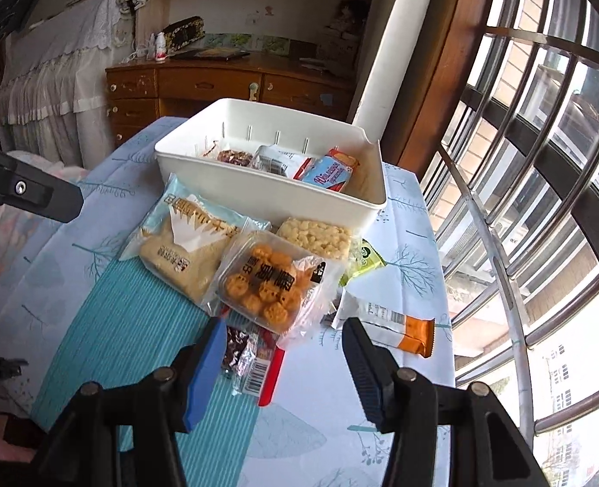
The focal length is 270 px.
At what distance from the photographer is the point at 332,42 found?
1025mm

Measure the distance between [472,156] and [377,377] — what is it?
0.84 metres

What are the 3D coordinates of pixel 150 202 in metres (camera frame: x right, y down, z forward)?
(-0.226, -0.065, 0.354)

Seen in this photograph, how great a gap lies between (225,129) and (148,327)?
42.4cm

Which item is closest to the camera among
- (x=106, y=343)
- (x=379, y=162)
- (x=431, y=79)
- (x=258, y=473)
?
(x=258, y=473)

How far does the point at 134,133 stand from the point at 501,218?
1501 mm

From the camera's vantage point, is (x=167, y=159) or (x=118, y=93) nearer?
(x=167, y=159)

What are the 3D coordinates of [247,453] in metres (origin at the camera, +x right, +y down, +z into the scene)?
(-0.044, 0.186, 0.176)

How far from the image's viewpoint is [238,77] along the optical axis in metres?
0.86

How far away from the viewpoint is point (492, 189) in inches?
16.23

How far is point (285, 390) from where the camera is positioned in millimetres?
225

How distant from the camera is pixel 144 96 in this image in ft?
3.06

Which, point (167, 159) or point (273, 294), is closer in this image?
point (273, 294)

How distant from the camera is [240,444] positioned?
0.18 metres

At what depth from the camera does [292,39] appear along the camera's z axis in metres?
1.12

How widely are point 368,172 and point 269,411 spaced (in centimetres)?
38.1

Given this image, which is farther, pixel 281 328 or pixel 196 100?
pixel 196 100

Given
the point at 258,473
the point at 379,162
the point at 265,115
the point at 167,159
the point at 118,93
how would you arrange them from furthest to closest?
1. the point at 118,93
2. the point at 265,115
3. the point at 379,162
4. the point at 167,159
5. the point at 258,473

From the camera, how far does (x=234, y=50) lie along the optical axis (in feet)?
2.87

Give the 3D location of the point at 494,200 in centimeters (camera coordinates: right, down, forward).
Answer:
(36.5, -8.4, 38.9)

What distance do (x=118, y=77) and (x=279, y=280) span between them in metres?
1.34

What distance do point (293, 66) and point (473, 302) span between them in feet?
3.47

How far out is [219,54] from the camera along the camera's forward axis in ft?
2.69
